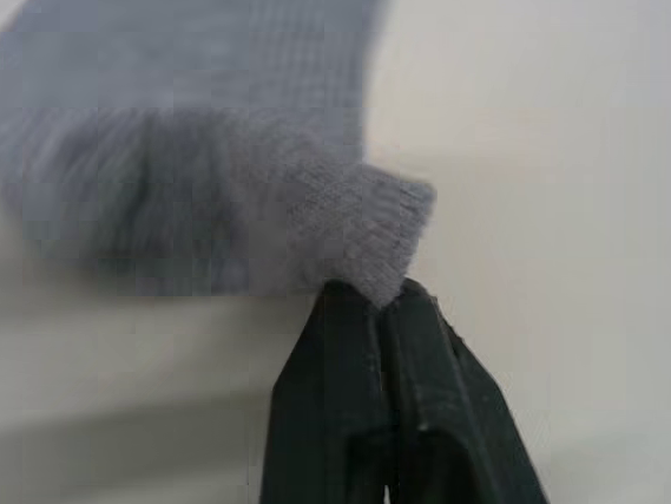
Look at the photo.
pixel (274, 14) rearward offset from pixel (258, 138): 3.2 cm
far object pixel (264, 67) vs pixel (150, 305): Pixel (264, 67)
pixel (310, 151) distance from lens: 7.9 cm
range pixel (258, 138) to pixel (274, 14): 5.2 cm
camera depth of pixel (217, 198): 9.0 cm
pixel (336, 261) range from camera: 7.4 cm
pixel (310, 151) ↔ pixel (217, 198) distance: 2.3 cm
